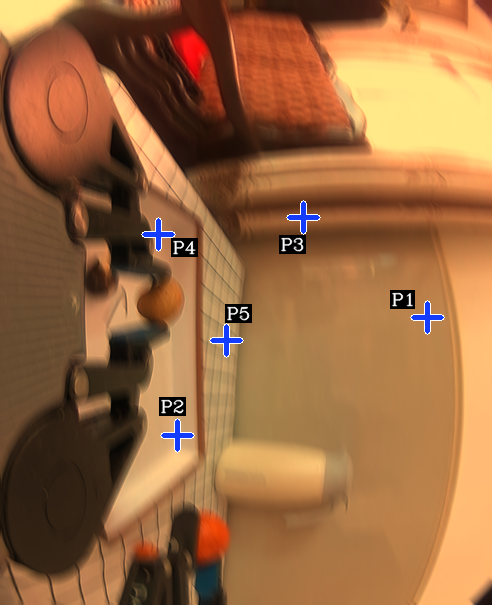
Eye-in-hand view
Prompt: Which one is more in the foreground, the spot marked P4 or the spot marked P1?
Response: the spot marked P4

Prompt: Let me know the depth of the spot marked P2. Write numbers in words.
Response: thirty-seven centimetres

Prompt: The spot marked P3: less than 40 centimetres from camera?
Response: no

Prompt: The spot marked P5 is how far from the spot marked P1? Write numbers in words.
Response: fifty centimetres

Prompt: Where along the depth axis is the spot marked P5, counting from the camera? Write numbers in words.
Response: sixty centimetres

